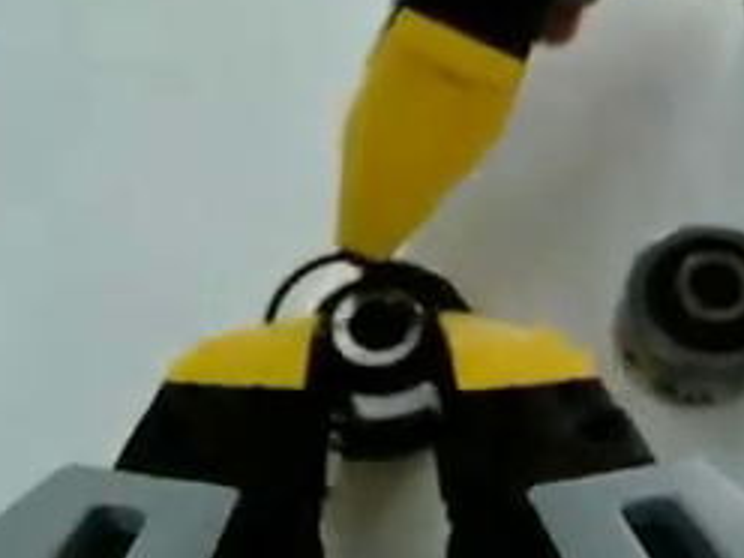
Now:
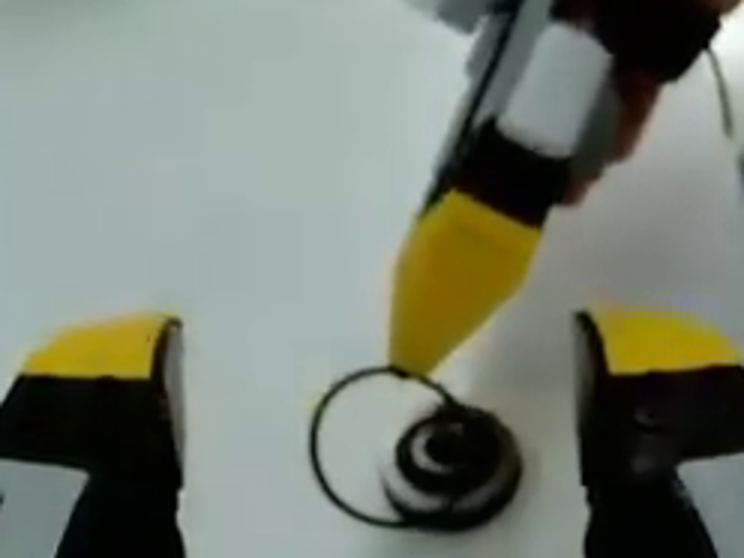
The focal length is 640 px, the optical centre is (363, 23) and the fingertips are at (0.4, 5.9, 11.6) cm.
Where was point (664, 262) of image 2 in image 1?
[669, 114]
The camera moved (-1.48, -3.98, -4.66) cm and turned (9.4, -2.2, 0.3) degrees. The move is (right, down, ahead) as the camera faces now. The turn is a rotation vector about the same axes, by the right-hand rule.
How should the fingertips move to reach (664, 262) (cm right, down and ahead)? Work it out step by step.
Match in image 1: (669, 114)
Lens distortion: too large to triangulate
Estimated depth ≈ 23.3 cm
Right of the camera ≈ 12.6 cm
Down from the camera ≈ 10.0 cm
From the fingertips = (right, down, depth) − fingertips = (12.6, 10.0, 23.3) − (0.4, 5.9, 11.6) = (12.2, 4.1, 11.7) cm
Would the fingertips close on that exact spot? no
